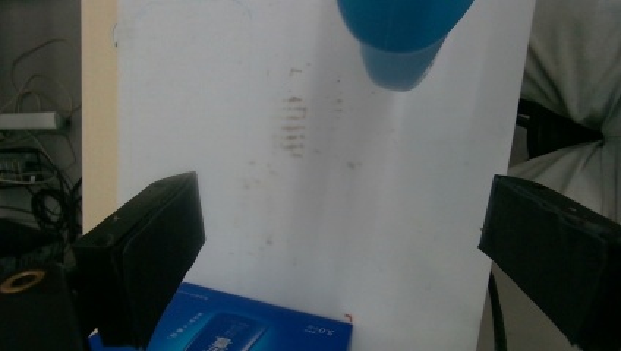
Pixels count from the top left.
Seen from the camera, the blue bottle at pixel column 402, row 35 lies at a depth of 4.1 inches.
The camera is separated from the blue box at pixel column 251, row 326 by 14.3 inches.
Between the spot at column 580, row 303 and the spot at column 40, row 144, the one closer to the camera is the spot at column 580, row 303.
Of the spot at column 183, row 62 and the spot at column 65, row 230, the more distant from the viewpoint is the spot at column 65, row 230.
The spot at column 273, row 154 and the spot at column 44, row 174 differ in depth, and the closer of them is the spot at column 273, row 154.
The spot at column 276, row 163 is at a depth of 15.6 inches.
